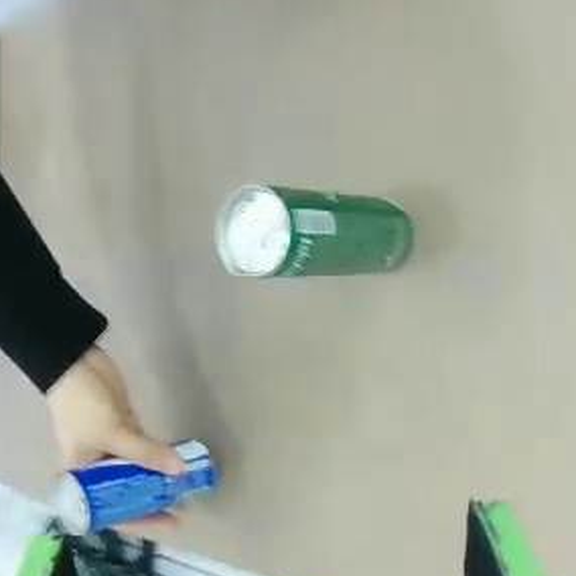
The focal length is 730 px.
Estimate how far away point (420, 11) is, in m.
0.467
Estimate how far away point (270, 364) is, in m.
0.580
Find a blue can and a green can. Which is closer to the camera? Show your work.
Blue can: pixel (108, 493), depth ~ 55.6 cm
Green can: pixel (270, 230), depth ~ 39.6 cm
Comparison: 39.6 < 55.6
Closer: green can
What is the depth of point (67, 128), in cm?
75.9
